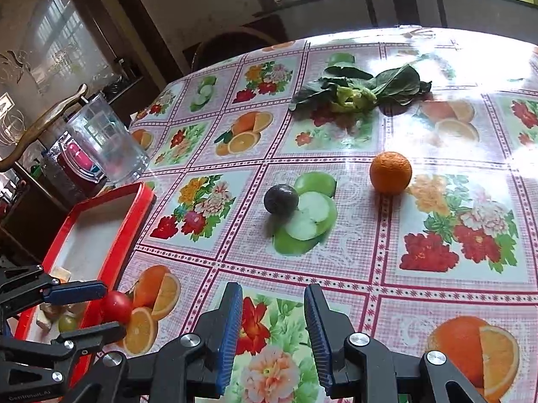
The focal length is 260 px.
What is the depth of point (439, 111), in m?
0.223
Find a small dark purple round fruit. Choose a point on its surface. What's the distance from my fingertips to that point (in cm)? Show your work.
Where the fingertips would meet: pixel (271, 293), depth ~ 12.9 cm
Small dark purple round fruit: pixel (280, 201), depth ~ 20.9 cm
Forward = object depth - fingertip depth = 20.9 - 12.9 = 8.0 cm
Right of the fingertips ~ 0.8 cm
Down from the fingertips ~ -5.3 cm
Total distance = sqrt(forward**2 + right**2 + down**2) = sqrt(8.0**2 + 0.8**2 + (-5.3)**2) = 9.6 cm
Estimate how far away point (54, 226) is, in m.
0.939
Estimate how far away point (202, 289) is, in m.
0.201
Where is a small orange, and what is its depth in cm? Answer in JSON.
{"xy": [390, 170], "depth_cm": 17.8}
